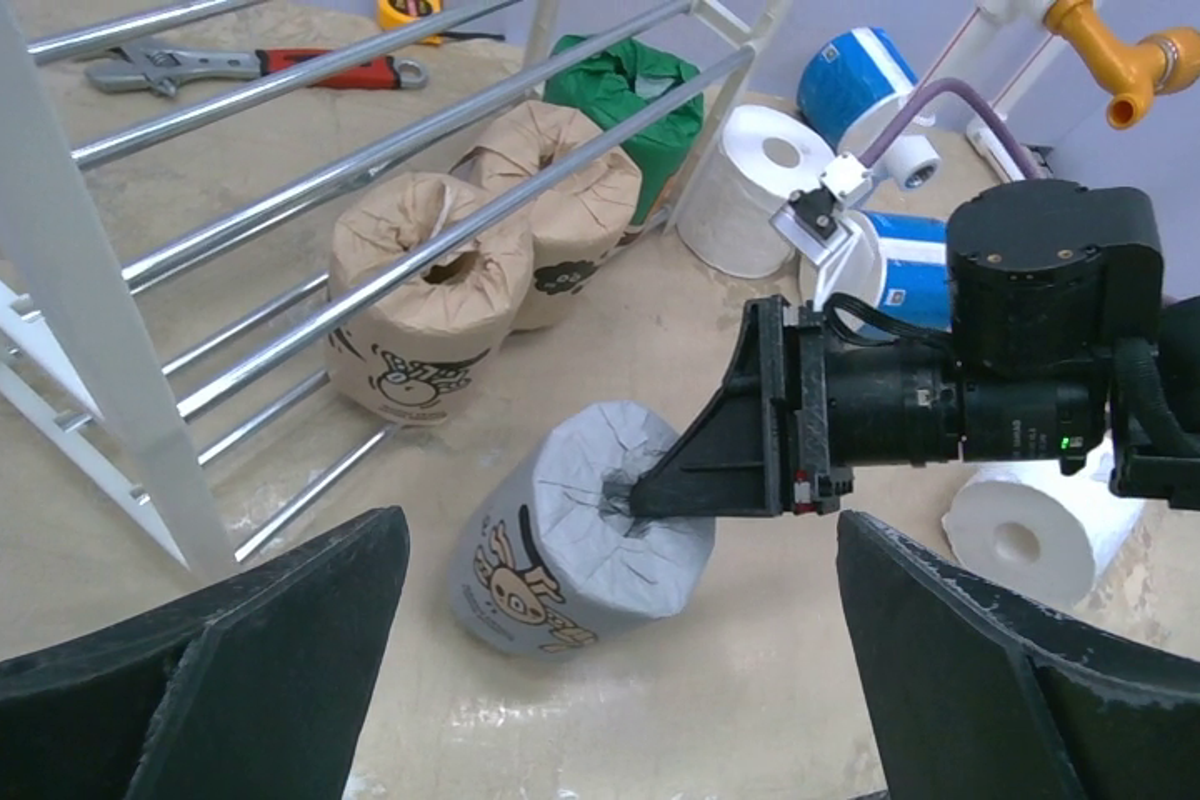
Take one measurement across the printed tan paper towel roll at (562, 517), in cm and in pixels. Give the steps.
True size ≈ 9.3 cm
Endpoints: (534, 452), (613, 634)
Size in the image = √((613 - 534)² + (634 - 452)²) = 198 px
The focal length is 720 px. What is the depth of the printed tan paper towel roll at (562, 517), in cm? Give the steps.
Distance from the camera = focal length · true size / size in the image = 720 · 9.3 / 198 = 33.8 cm
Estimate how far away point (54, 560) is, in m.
0.37
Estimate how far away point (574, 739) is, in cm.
42.0
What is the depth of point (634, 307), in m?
0.60
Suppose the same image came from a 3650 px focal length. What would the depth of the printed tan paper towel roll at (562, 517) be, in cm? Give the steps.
Distance from the camera = focal length · true size / size in the image = 3650 · 9.3 / 198 = 171.4 cm
